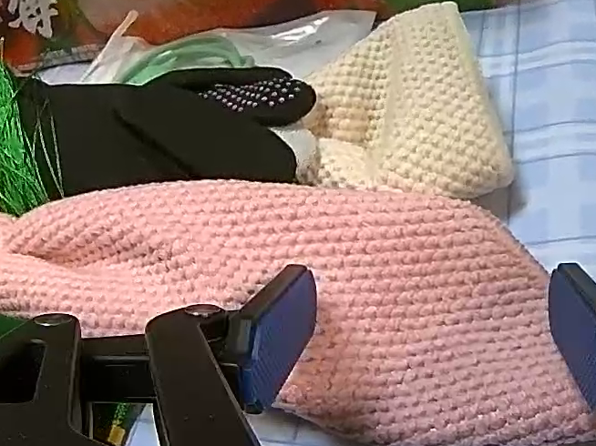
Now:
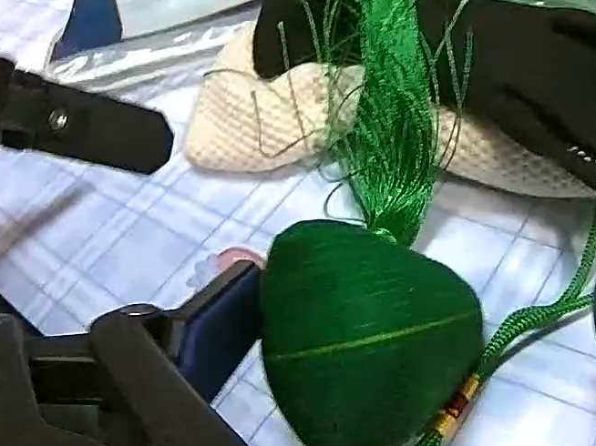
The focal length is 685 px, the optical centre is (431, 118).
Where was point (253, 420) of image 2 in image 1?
out of view
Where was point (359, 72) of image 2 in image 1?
out of view
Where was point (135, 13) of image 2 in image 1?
out of view
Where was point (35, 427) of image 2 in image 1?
on the gripper
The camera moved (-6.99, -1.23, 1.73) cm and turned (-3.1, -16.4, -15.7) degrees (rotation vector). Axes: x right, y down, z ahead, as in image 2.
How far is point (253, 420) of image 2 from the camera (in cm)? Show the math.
Match in image 1: out of view, so can't triangulate
Depth ≈ 17.9 cm
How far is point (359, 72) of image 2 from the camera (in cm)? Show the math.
Match in image 1: out of view, so can't triangulate
Depth ≈ 23.9 cm
